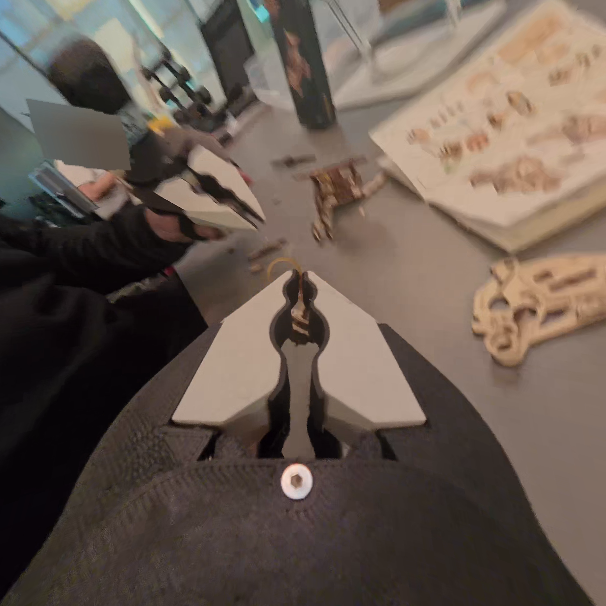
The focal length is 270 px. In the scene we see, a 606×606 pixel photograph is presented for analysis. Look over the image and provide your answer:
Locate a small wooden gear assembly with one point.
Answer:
[300,319]

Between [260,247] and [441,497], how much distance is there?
1.042 feet

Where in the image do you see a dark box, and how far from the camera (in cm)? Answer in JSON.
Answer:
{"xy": [302, 68], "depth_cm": 38.4}

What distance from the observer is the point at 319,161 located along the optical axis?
1.268ft

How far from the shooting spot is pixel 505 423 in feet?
0.400

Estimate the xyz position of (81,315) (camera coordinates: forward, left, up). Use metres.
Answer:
(0.266, 0.223, -0.012)

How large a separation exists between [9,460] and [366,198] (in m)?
0.344

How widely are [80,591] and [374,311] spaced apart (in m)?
0.179

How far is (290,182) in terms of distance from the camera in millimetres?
400

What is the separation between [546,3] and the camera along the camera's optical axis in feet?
0.684

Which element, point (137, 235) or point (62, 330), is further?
point (137, 235)

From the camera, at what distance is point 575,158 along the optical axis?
15.9 cm

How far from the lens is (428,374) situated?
0.252 feet

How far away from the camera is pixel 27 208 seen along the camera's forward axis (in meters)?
2.718

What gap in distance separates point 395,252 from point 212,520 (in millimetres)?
204

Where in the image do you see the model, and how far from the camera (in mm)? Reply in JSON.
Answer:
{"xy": [340, 188], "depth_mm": 248}

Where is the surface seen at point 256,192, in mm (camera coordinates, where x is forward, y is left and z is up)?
(452, 80, 192)

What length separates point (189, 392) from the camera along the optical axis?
2.77 inches

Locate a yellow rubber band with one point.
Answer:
(282,263)

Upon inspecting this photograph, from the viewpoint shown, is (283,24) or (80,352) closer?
(80,352)

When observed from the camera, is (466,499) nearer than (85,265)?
Yes
